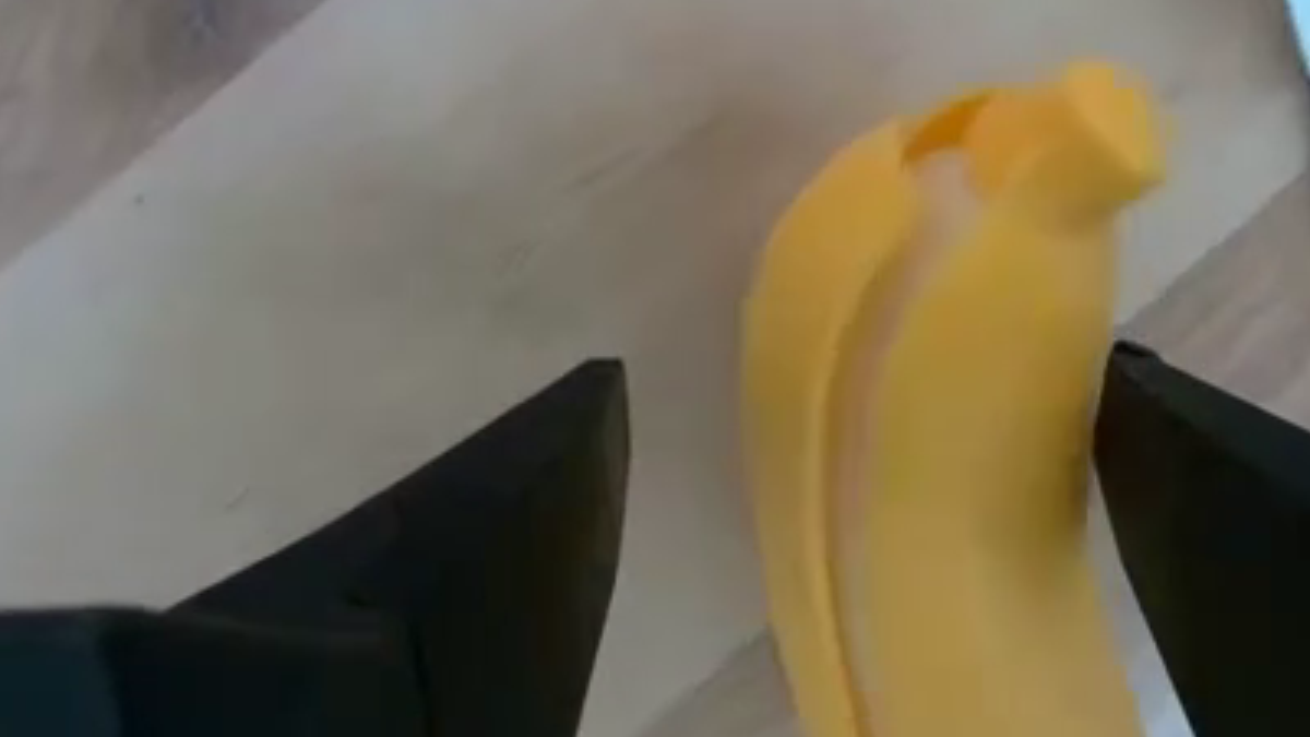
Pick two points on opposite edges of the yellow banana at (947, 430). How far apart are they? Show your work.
Real size ≈ 3.2 cm
Edge pixels: (748, 430), (1088, 430)
Size in pixels = 1088 - 748 = 340 px
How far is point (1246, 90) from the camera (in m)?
0.127
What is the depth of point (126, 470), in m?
0.115
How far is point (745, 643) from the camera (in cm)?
12.9
